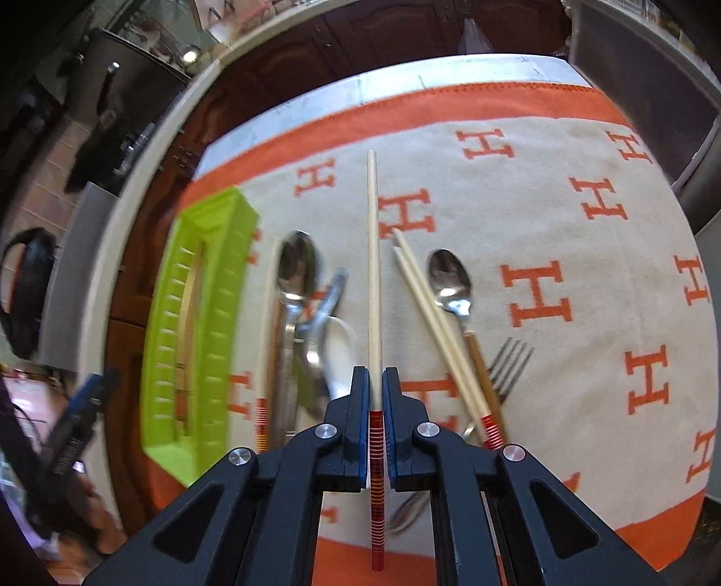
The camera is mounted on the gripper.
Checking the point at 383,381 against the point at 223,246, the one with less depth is the point at 383,381.
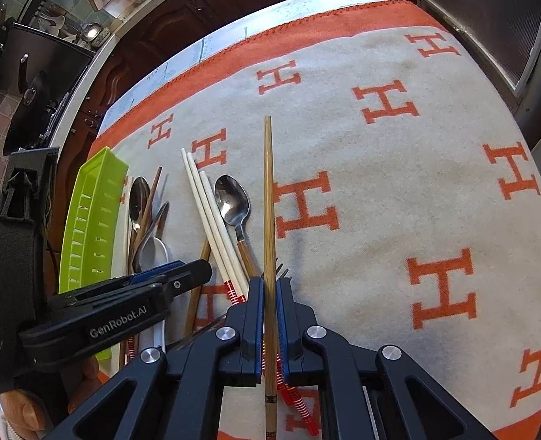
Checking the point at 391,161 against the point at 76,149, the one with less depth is the point at 391,161.
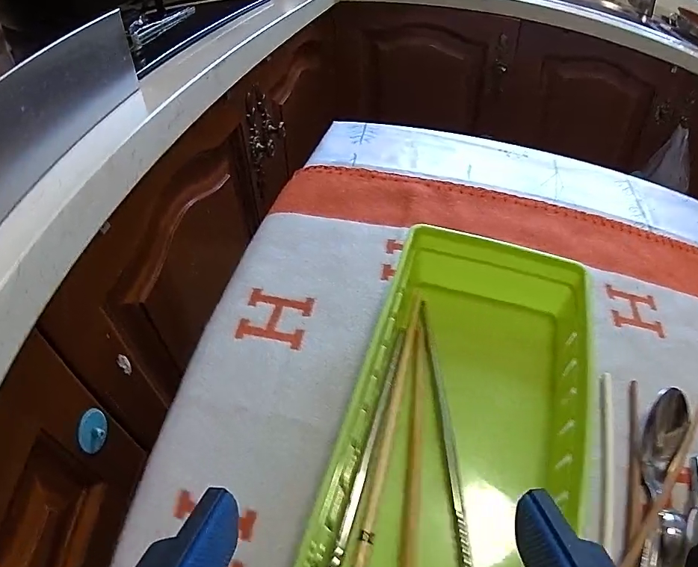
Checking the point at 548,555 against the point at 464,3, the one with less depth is the point at 548,555.
